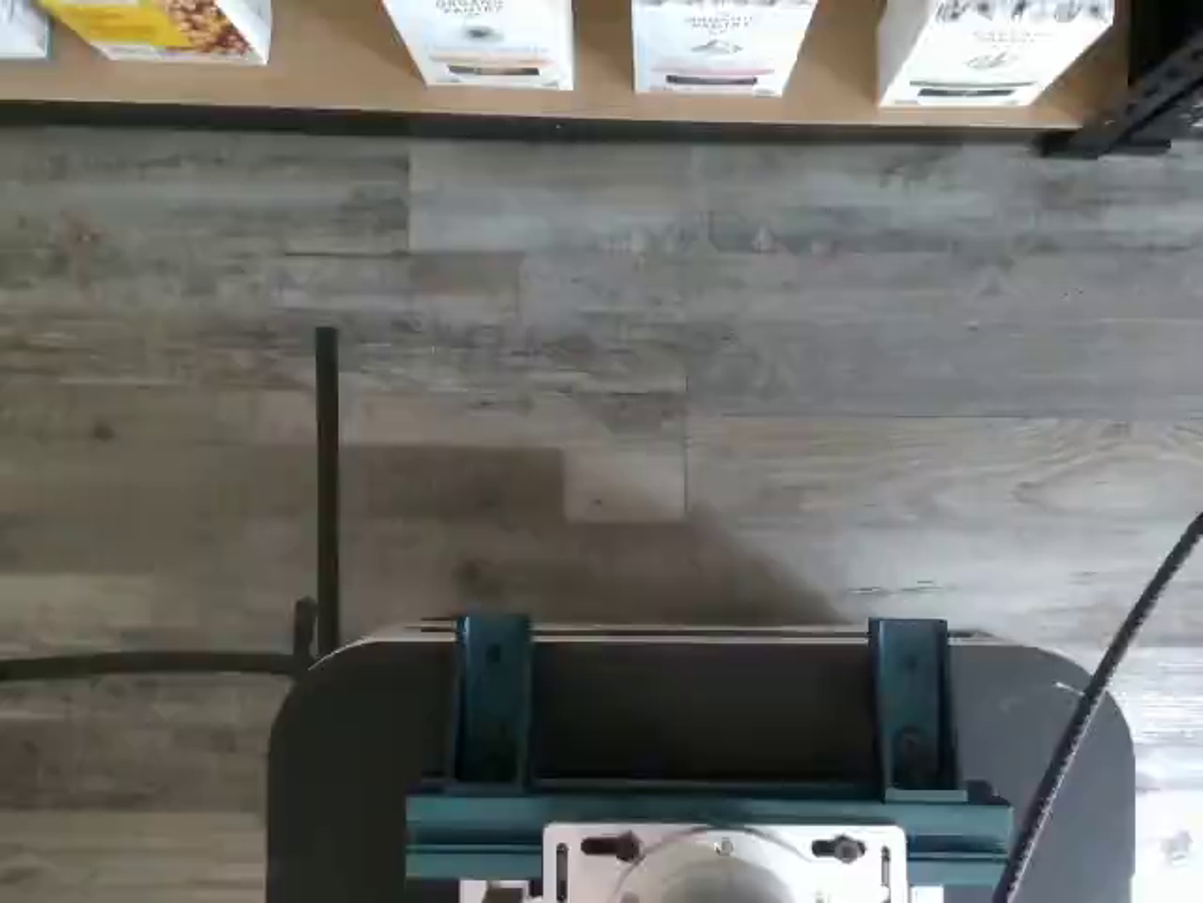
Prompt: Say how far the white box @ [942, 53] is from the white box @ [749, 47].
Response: roughly 135 mm

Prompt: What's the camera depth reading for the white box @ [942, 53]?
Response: Estimated at 797 mm.

